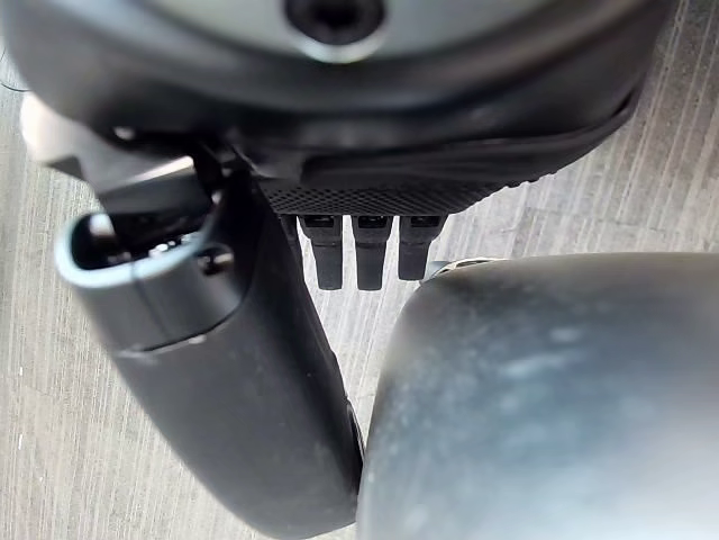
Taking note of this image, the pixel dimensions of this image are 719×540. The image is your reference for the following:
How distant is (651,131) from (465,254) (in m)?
0.34

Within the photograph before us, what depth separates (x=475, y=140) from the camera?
0.06 metres

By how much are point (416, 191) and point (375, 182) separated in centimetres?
1.1

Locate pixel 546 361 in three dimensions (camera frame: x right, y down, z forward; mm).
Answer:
(34, 14, 62)

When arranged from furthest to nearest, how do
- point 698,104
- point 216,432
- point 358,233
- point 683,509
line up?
point 698,104 → point 358,233 → point 216,432 → point 683,509

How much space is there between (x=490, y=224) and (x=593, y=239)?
0.546 feet

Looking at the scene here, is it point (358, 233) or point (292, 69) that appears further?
point (358, 233)

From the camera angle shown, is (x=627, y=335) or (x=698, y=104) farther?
(x=698, y=104)

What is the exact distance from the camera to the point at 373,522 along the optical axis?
6.5 cm

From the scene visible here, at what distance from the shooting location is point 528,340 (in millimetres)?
67

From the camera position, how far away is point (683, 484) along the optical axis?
43 mm

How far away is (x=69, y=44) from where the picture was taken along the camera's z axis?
4.1cm

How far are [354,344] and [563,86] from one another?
27.81 inches

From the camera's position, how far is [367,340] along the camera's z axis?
2.373ft

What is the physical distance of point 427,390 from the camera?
0.07 metres

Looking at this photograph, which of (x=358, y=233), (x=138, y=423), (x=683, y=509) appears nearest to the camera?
(x=683, y=509)

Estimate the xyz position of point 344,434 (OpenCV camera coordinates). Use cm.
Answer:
(-0.3, 3.6, 8.0)

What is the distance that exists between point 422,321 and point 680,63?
0.74m

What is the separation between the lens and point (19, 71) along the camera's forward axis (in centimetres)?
4.5

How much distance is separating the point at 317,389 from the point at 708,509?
0.06 meters

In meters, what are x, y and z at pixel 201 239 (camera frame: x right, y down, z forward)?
(-0.024, -0.007, 0.052)

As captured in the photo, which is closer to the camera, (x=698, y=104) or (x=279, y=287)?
(x=279, y=287)

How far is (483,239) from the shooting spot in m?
0.63
